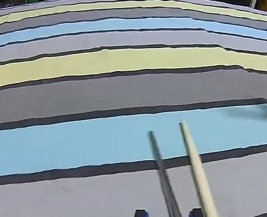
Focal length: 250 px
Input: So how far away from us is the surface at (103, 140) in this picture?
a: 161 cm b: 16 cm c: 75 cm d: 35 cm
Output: b: 16 cm
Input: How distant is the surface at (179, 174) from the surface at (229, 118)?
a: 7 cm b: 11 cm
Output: a: 7 cm
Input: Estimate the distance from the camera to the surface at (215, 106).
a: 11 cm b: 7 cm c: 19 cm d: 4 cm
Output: c: 19 cm
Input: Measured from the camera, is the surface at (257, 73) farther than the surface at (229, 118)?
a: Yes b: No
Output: a: Yes
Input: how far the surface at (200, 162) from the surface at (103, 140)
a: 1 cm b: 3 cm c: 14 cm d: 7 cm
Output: d: 7 cm
